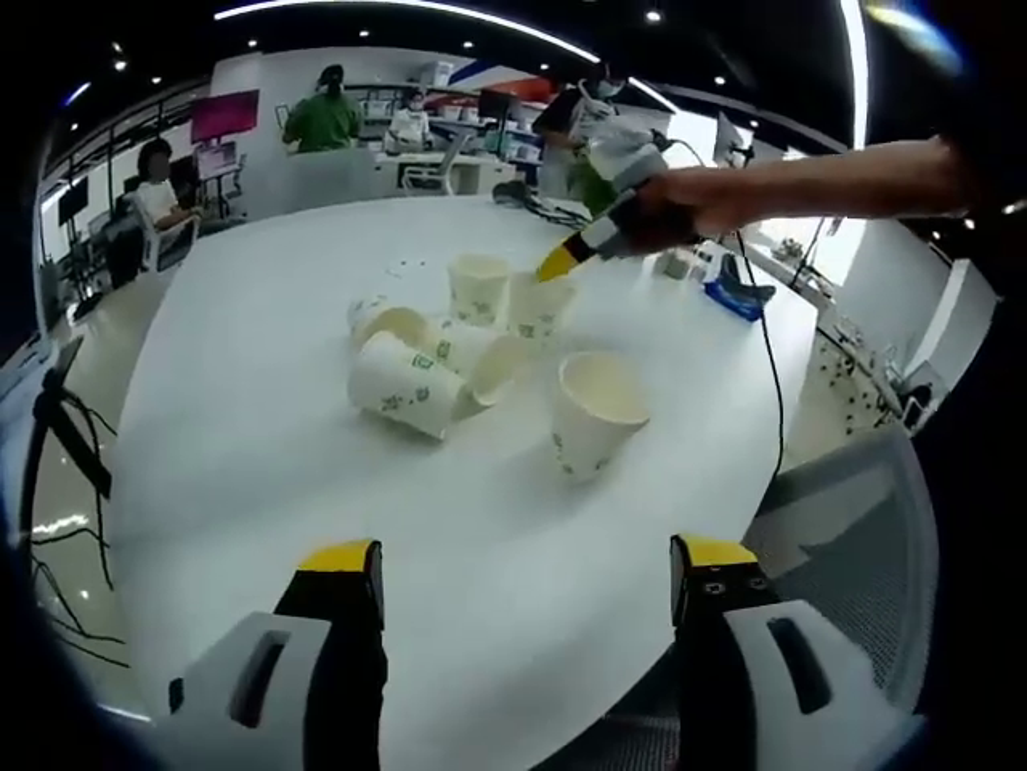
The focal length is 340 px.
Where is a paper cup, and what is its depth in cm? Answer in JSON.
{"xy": [397, 381], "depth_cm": 24.6}
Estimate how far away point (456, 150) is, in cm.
203.6
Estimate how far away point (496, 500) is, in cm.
24.9
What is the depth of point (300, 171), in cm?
71.3
